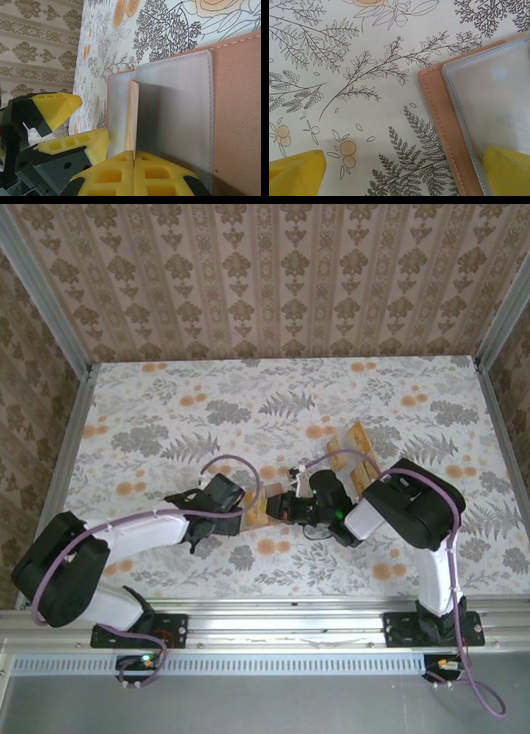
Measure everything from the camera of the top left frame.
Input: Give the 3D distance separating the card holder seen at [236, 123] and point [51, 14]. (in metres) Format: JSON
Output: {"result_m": 0.630}
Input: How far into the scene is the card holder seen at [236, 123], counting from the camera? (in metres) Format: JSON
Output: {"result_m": 0.061}
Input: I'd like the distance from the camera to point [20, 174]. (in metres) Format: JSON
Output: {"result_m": 0.108}
